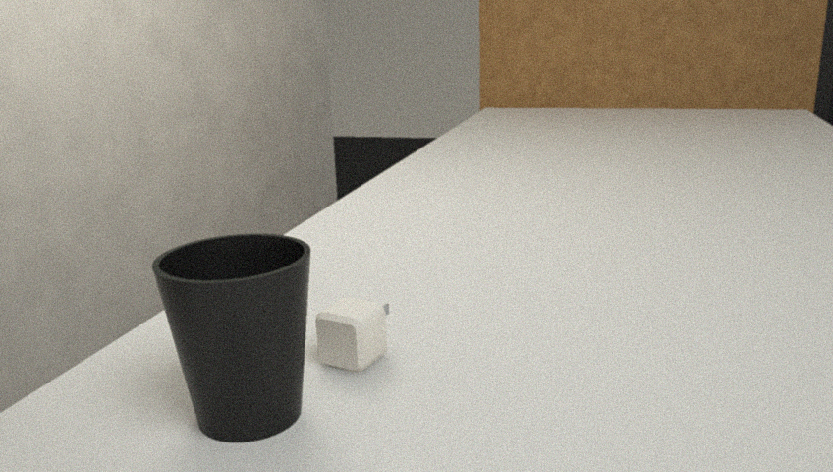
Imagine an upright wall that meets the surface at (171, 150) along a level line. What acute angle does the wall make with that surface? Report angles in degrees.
roughly 0 deg
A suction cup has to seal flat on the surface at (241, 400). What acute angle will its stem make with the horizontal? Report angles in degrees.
roughly 7 deg
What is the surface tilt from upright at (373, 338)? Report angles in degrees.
roughly 0 deg
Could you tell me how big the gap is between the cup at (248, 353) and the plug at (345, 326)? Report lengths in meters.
roughly 0.03 m
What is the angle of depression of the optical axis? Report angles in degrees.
roughly 17 deg
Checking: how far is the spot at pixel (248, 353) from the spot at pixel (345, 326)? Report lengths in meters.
roughly 0.08 m
